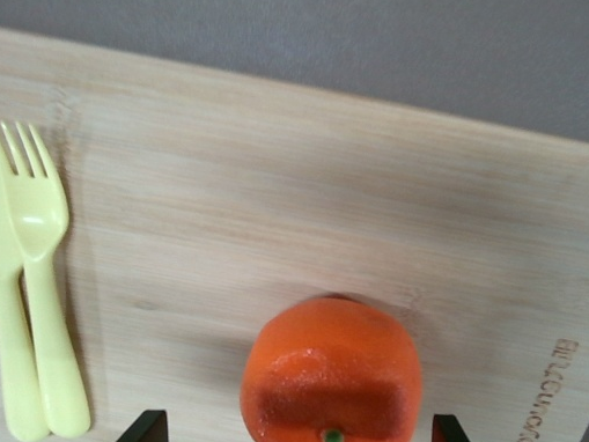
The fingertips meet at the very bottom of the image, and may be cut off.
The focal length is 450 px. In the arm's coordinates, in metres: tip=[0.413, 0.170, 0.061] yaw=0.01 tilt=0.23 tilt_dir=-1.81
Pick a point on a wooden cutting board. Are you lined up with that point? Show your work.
Wooden cutting board: pixel (234, 197)
Where the gripper would land: (301, 434)
Offset right in the image ≈ -0.030 m
Offset up in the image ≈ 0.080 m
Image right, in the arm's axes = (cos(yaw), sin(yaw)) = (cos(0.01), sin(0.01)) = (1.000, 0.010)
Image up, in the arm's axes = (-sin(yaw), cos(yaw)) = (-0.010, 1.000)
Move = offset right × image right + offset up × image up = -0.030 × (1.000, 0.010) + 0.080 × (-0.010, 1.000) = (-0.031, 0.080) m
Target = tip + move = (0.413, 0.170) + (-0.031, 0.080) = (0.382, 0.250) m
Distance to move = √((-0.031)² + 0.080²) = 0.086 m
Lined up (within 0.02 m)? 0.086 ≥ 0.02, so no
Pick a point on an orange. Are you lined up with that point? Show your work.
Orange: pixel (331, 388)
Where the gripper would land: (301, 434)
Offset right in the image ≈ 0.012 m
Offset up in the image ≈ 0.019 m
Image right, in the arm's axes = (cos(yaw), sin(yaw)) = (cos(0.01), sin(0.01)) = (1.000, 0.010)
Image up, in the arm's axes = (-sin(yaw), cos(yaw)) = (-0.010, 1.000)
Move = offset right × image right + offset up × image up = 0.012 × (1.000, 0.010) + 0.019 × (-0.010, 1.000) = (0.012, 0.019) m
Target = tip + move = (0.413, 0.170) + (0.012, 0.019) = (0.425, 0.189) m
Distance to move = √(0.012² + 0.019²) = 0.022 m
Lined up (within 0.02 m)? 0.022 ≥ 0.02, so no
